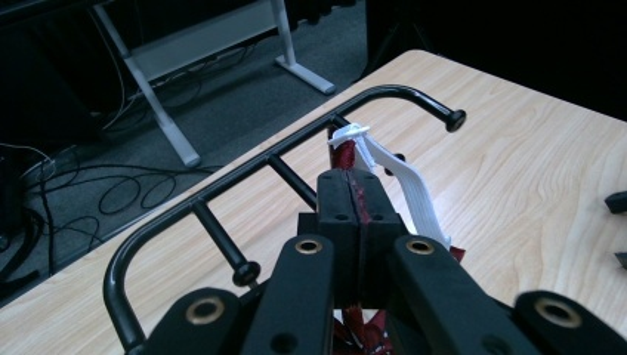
depth from camera for the black rack located at 253,163
Reply in plain English.
The camera is 0.167 m from the black rack located at 253,163.
How far away does the point at 315,305 sit from the point where this was shot? Reply in plain English.
About 0.055 m.
